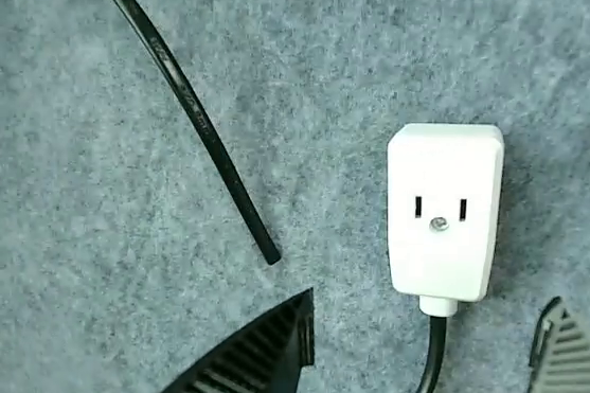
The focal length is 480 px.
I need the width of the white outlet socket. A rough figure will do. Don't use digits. three centimetres
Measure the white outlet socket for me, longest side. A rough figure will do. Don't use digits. six centimetres
